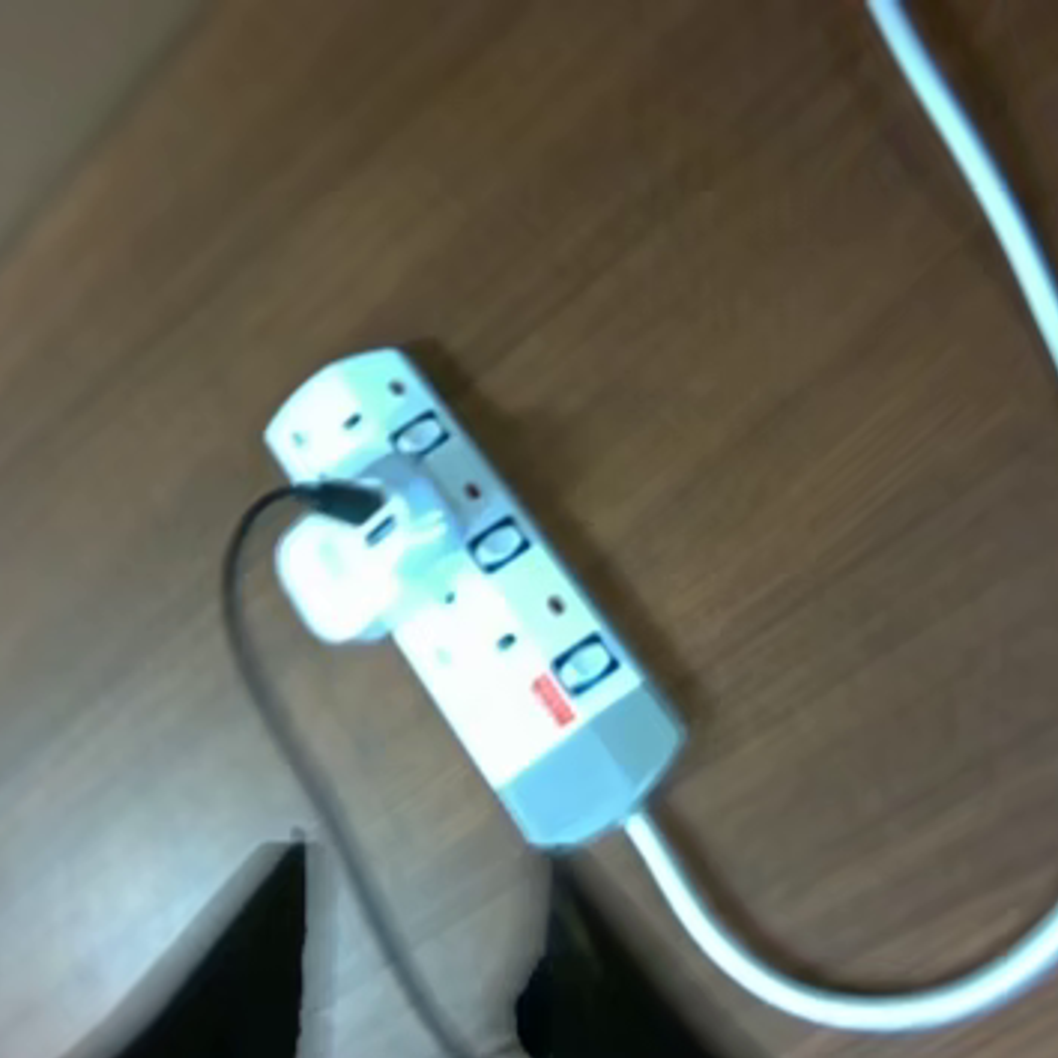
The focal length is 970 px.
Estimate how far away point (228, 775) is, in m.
0.421
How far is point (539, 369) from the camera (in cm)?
38.1
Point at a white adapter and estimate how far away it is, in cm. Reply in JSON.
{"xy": [443, 578], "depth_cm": 35.1}
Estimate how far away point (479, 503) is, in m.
0.362
